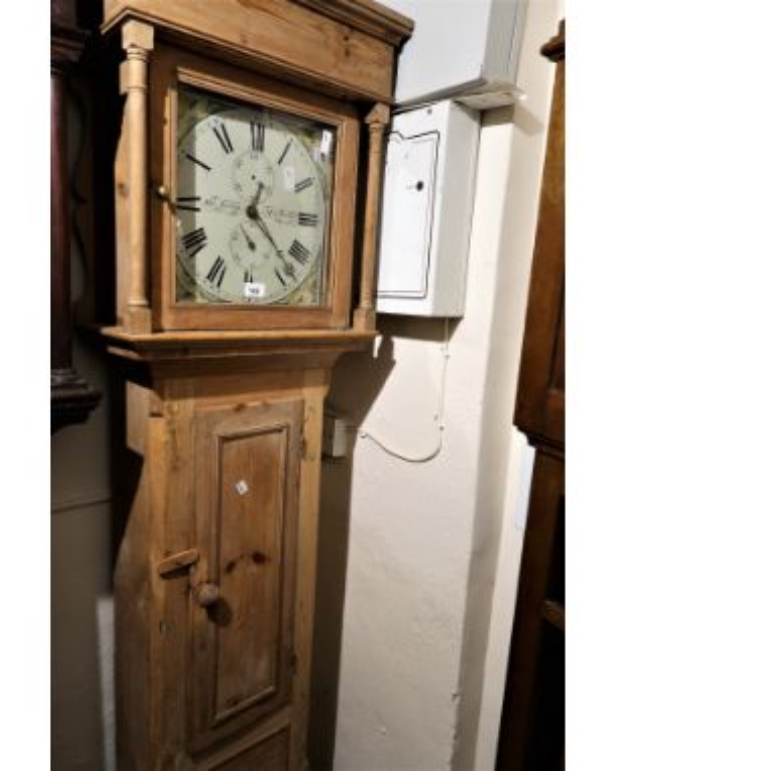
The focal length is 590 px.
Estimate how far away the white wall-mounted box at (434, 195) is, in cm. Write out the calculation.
Endpoints: (435, 101), (418, 316)
True size ≈ 38.7 cm
Size in the image = √((435 − 418)² + (316 − 101)²) = 216 px
Depth = focal length × true size / size in the image = 590 × 38.7 / 216 = 105.7 cm
